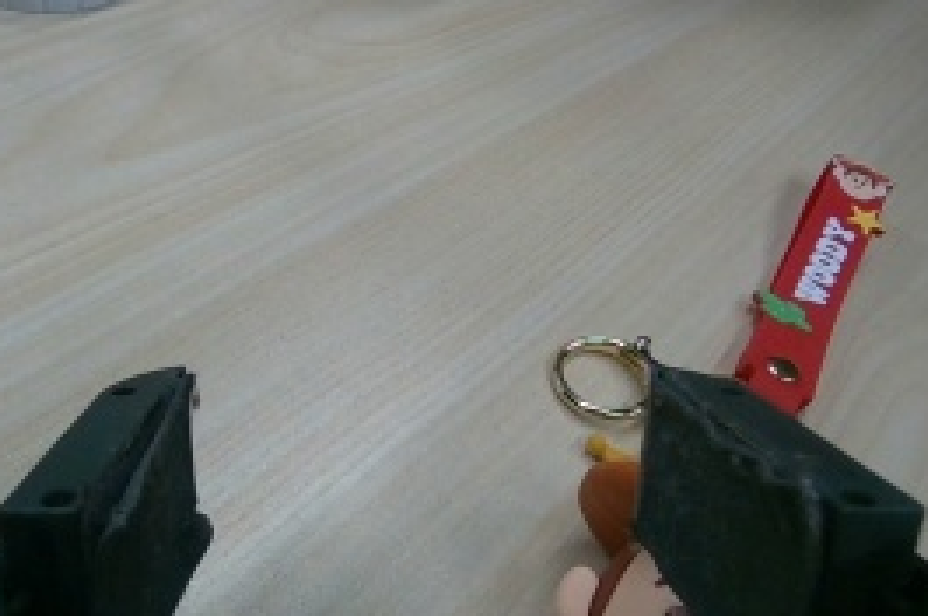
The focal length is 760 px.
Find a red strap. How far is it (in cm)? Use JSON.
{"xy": [796, 309], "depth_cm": 18.3}
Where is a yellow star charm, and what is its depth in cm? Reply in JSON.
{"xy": [866, 215], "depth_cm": 20.3}
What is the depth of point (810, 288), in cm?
18.8
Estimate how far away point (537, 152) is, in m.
0.218
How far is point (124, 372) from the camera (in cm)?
14.8
